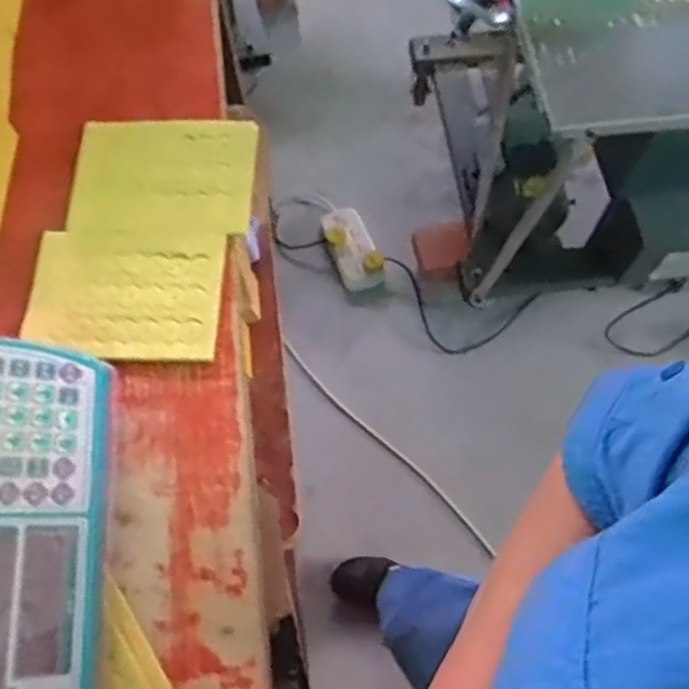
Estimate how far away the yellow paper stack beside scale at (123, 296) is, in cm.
58.6
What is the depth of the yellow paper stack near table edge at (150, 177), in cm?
63.1
